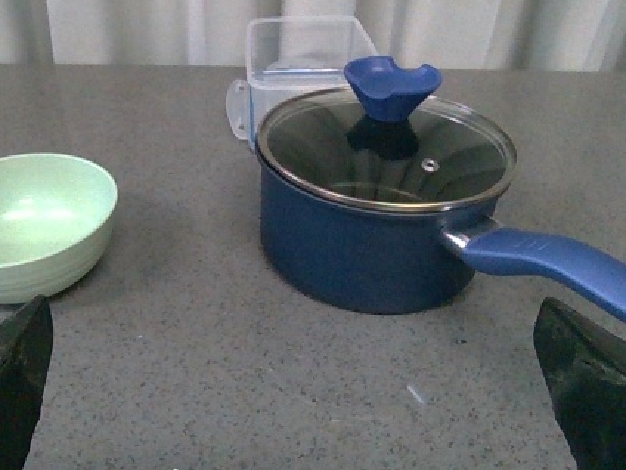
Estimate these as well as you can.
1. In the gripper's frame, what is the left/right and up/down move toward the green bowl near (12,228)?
You'd move 173 millimeters left and 179 millimeters down.
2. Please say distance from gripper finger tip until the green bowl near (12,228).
About 376 millimeters from the green bowl near (12,228).
